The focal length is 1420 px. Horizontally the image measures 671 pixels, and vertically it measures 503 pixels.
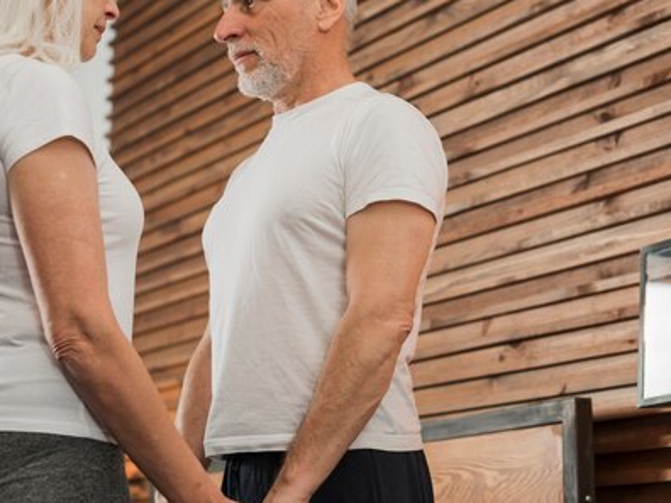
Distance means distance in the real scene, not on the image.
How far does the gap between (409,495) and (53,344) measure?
0.54 m

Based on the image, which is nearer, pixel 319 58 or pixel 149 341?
pixel 319 58

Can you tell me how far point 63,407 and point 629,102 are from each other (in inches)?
76.4

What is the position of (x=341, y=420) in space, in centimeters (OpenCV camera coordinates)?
(1, 22, 180)

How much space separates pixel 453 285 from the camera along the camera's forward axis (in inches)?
145

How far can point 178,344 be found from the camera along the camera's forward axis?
4.95 metres

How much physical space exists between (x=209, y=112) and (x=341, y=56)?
2.82 meters

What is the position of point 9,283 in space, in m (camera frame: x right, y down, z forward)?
(-0.37, 0.04, 1.62)

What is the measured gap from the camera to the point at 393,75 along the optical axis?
13.3 feet

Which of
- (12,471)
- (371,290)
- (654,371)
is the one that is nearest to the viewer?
(12,471)

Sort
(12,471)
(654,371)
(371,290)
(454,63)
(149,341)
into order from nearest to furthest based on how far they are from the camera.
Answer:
(12,471) → (371,290) → (654,371) → (454,63) → (149,341)

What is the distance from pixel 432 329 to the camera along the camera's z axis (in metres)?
3.75

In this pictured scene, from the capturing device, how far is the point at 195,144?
5.04m

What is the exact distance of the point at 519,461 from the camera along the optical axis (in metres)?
3.09

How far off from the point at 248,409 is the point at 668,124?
1.52 meters

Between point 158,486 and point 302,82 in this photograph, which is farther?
point 302,82

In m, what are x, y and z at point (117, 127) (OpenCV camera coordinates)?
(-0.86, -0.49, 5.67)

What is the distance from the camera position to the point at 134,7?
568cm

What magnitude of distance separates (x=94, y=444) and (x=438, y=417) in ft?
7.09

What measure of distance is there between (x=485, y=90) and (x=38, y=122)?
7.20ft

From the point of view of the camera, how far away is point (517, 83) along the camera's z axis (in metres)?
3.54

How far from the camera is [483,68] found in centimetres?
368

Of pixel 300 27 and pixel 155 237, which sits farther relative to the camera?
pixel 155 237
